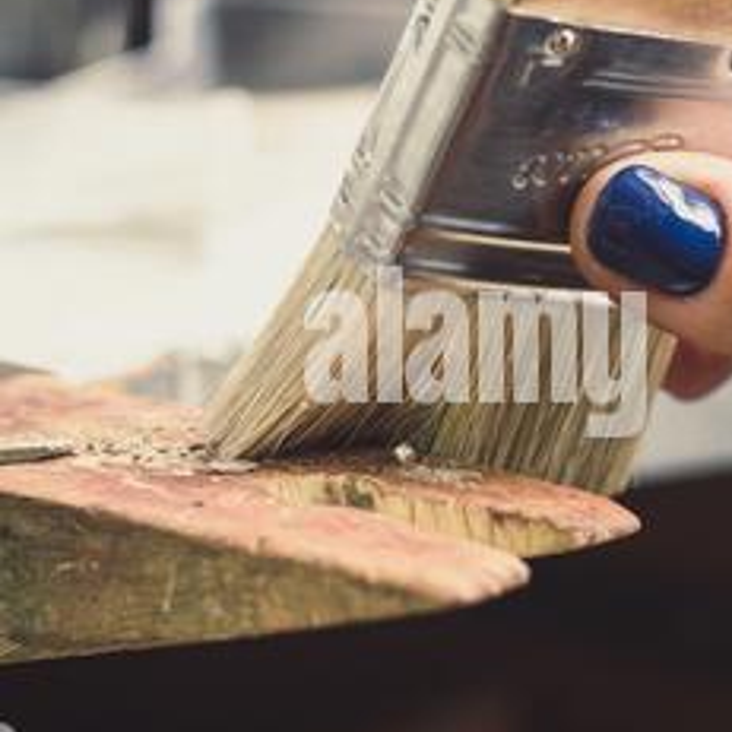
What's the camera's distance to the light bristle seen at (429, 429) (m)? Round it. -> 0.46 metres
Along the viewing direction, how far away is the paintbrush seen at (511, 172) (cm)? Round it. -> 43 centimetres
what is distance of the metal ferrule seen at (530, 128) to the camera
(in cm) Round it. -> 42 centimetres
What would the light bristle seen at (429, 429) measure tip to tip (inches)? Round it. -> 2 inches
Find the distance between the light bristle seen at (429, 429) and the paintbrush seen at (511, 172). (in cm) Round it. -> 5 centimetres
